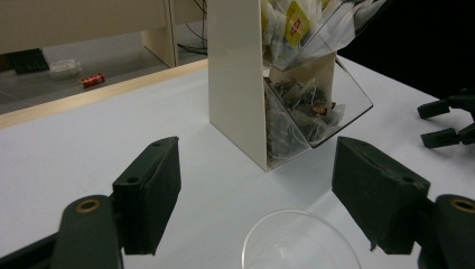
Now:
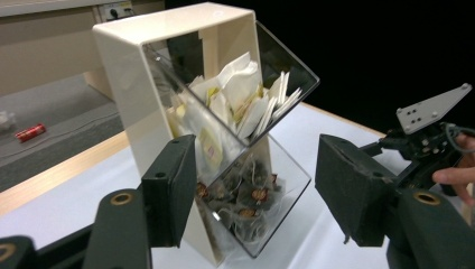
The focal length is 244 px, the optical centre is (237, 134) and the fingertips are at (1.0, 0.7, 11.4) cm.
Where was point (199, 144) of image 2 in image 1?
[286, 18]
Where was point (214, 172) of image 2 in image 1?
[294, 50]
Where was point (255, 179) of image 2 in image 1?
[315, 102]
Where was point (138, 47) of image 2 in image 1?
out of view
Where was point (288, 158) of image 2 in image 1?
[352, 84]
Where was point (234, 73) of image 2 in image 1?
out of view
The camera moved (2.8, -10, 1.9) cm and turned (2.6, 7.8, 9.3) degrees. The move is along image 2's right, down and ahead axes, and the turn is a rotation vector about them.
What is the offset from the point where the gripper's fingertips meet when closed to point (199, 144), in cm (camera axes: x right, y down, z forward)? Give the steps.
Match in image 1: (286, 18)
Lens distortion: small
Corrected for the turn = (286, 18) rotated by (-2.6, -7.8, -9.3) degrees = (234, 29)
Shift in y = 29 - 144 = -115 px
Pixels from centre = 29 - 134 = -105 px
Depth = (focal length * move down - pixels from centre * move ahead) / shift = (244 * (-10) - (-105) * 1.9) / (-115) = (-2440 - (-199.5)) / (-115) = -2240.5 / (-115) = 19.5 cm
Right of the camera = (x - centre x) * depth / focal length = (199 - 237) * 19.5 / 244 = -3.0 cm
Down from the camera = (y - centre y) * depth / focal length = (144 - 134) * 19.5 / 244 = 0.8 cm
Offset = (right, down, depth) - fingertips = (-3.0, 0.8, 19.5) - (1.0, 0.7, 11.4) = (-4.0, 0.1, 8.1) cm
Is that point where the fingertips would close? no
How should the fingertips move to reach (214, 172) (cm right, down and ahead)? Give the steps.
Match in image 1: (294, 50)
Lens distortion: small
Corrected for the turn = (294, 50) rotated by (-2.6, -7.8, -9.3) degrees = (247, 58)
Shift in y = 58 - 172 = -114 px
Pixels from centre = 58 - 134 = -76 px
Depth = (focal length * move down - pixels from centre * move ahead) / shift = (244 * (-10) - (-76) * 1.9) / (-114) = (-2440 - (-144.4)) / (-114) = -2295.6 / (-114) = 20.1 cm
Right of the camera = (x - centre x) * depth / focal length = (214 - 237) * 20.1 / 244 = -1.9 cm
Down from the camera = (y - centre y) * depth / focal length = (172 - 134) * 20.1 / 244 = 3.1 cm
Offset = (right, down, depth) - fingertips = (-1.9, 3.1, 20.1) - (1.0, 0.7, 11.4) = (-2.9, 2.4, 8.7) cm
Is that point where the fingertips would close? no
